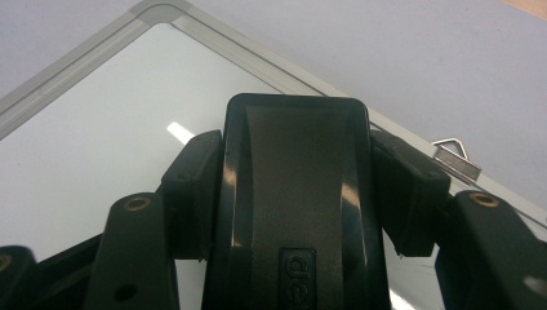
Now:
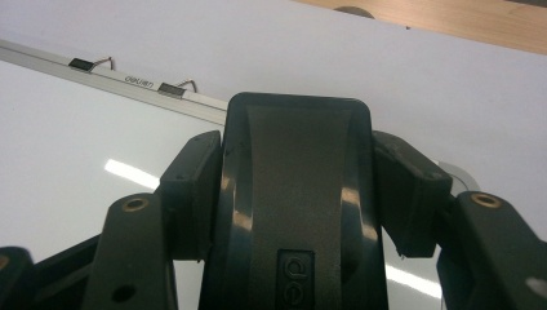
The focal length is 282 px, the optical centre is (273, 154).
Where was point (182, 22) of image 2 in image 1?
out of view
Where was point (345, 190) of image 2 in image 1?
moved
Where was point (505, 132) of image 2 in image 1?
out of view
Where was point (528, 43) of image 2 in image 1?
out of view
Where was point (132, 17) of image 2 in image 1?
[468, 68]
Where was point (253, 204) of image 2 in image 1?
moved
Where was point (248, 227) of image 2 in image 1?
moved
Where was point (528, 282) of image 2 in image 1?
on the gripper
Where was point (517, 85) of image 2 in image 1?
out of view
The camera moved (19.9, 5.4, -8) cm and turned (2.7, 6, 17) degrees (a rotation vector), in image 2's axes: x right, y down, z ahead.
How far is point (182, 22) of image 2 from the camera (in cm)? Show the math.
Same point in image 1: out of view, so can't triangulate
Depth by eye ≈ 24.4 cm
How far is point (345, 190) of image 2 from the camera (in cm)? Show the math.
Same point in image 1: it moved, so can't triangulate
Depth by eye ≈ 7.9 cm
